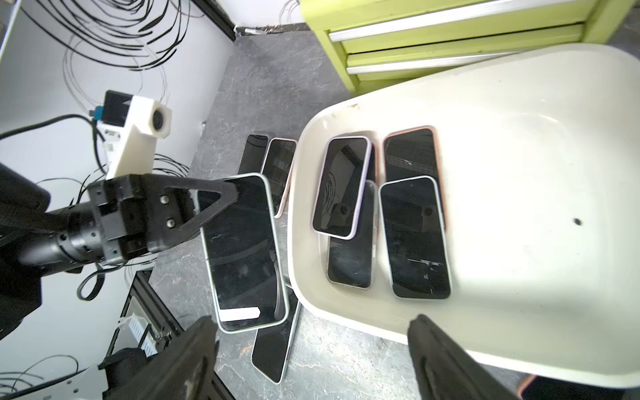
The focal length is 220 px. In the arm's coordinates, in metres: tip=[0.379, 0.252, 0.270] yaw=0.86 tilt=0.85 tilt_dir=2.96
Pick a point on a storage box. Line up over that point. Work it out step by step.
Storage box: pixel (519, 166)
Going straight down, the gripper lands at: (406, 281)
Gap right in the image ≈ 0.138 m
Gap up in the image ≈ 0.129 m
Image right, in the arm's axes = (cos(yaw), sin(yaw)) = (cos(0.86), sin(0.86)) = (0.652, 0.758)
Image up, in the arm's axes = (-sin(yaw), cos(yaw)) = (-0.758, 0.652)
Move = gap right × image right + gap up × image up = 0.138 × (0.652, 0.758) + 0.129 × (-0.758, 0.652) = (-0.008, 0.189) m
Goal = tip + move = (0.379, 0.252) + (-0.008, 0.189) = (0.371, 0.441) m
Length of the move = √((-0.008)² + 0.189²) = 0.189 m
Lined up before the move (within 0.02 m)? 0.189 ≥ 0.02, so no
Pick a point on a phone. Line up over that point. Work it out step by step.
Phone: pixel (242, 249)
Going straight down, the gripper lands at: (406, 281)
Gap right in the image ≈ -0.136 m
Gap up in the image ≈ 0.034 m
Image right, in the arm's axes = (cos(yaw), sin(yaw)) = (cos(0.86), sin(0.86)) = (0.652, 0.758)
Image up, in the arm's axes = (-sin(yaw), cos(yaw)) = (-0.758, 0.652)
Move = gap right × image right + gap up × image up = -0.136 × (0.652, 0.758) + 0.034 × (-0.758, 0.652) = (-0.114, -0.081) m
Goal = tip + move = (0.379, 0.252) + (-0.114, -0.081) = (0.265, 0.171) m
Length of the move = √((-0.114)² + (-0.081)²) = 0.140 m
Lined up before the move (within 0.02 m)? 0.140 ≥ 0.02, so no
